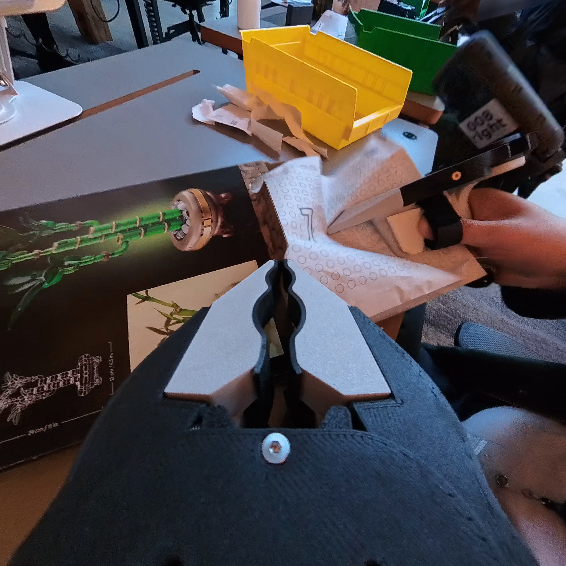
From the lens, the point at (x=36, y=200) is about 293mm away.
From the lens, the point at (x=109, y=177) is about 334mm away.
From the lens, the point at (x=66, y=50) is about 2048mm away.
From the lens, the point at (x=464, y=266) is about 202mm away.
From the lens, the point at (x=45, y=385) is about 148mm away.
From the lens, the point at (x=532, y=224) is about 181mm away.
